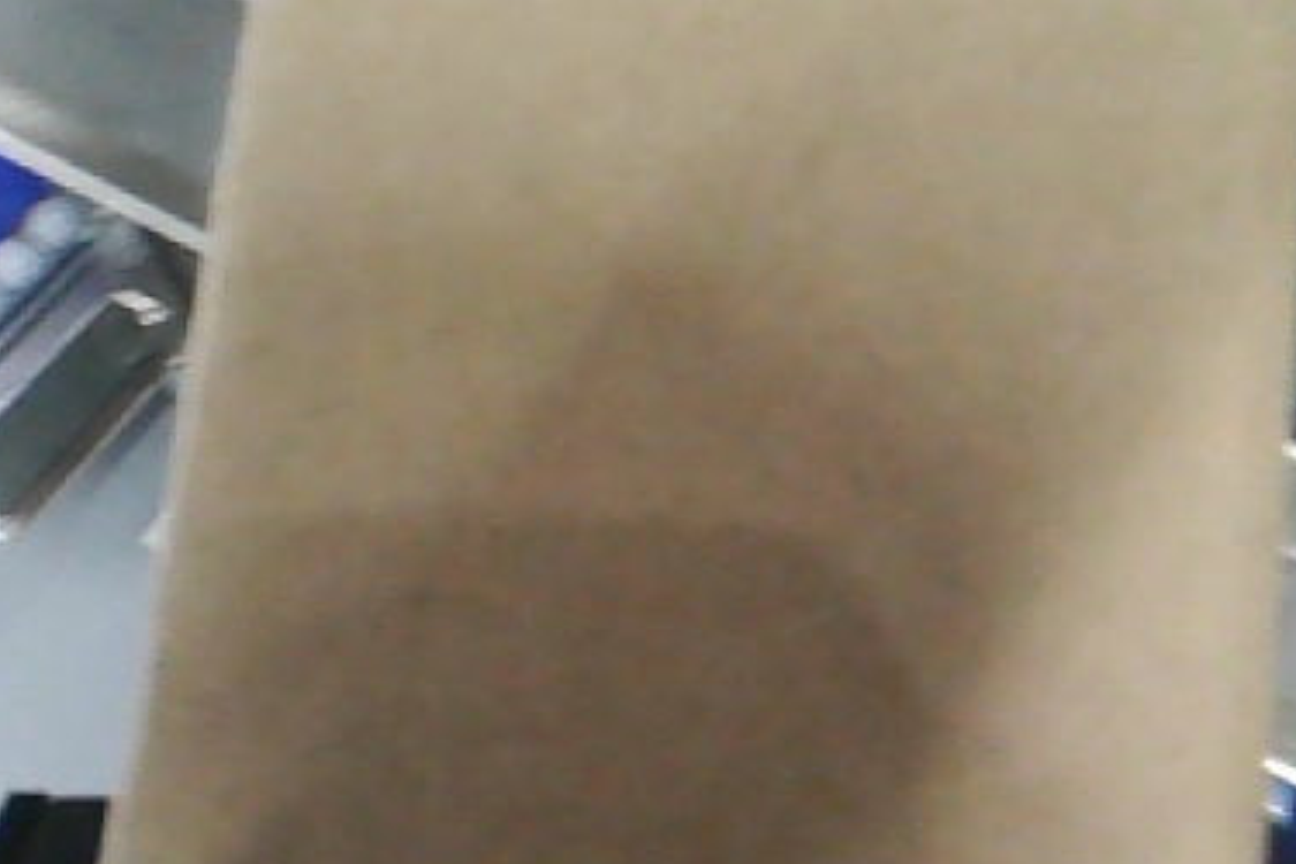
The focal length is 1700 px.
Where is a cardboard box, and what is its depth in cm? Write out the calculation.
Position in the image: (765, 350)
Edges: (184, 462), (1281, 525)
Size in pixels = √((1281 - 184)² + (525 - 462)²) = 1099 px
True size ≈ 5.3 cm
Depth = focal length · true size / size in pixels = 1700 · 5.3 / 1099 = 8.2 cm
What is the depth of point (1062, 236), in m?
0.081
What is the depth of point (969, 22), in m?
0.081
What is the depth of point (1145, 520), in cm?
8.1
